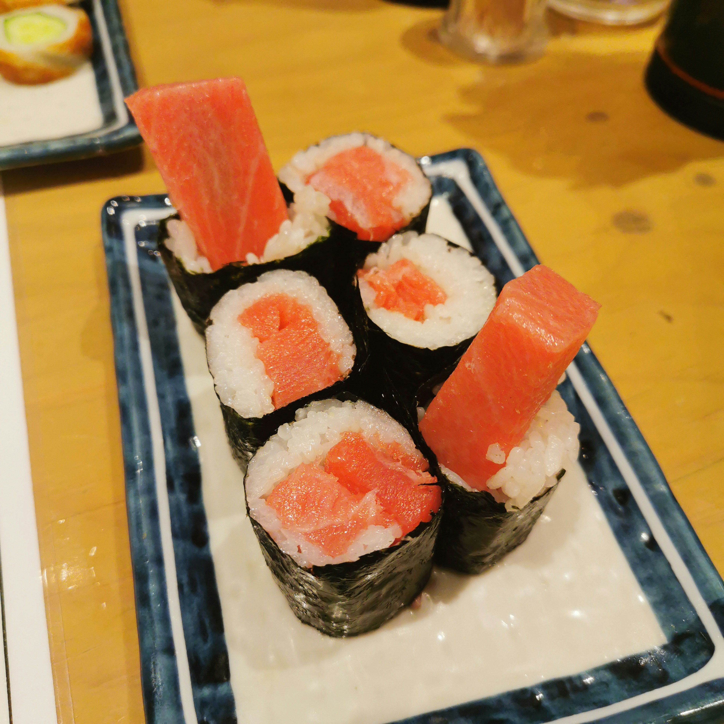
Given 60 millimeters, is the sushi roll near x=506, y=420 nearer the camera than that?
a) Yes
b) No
b
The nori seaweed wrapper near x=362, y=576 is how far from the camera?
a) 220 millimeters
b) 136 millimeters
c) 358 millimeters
b
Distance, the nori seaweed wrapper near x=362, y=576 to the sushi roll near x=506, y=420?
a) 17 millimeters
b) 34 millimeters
b
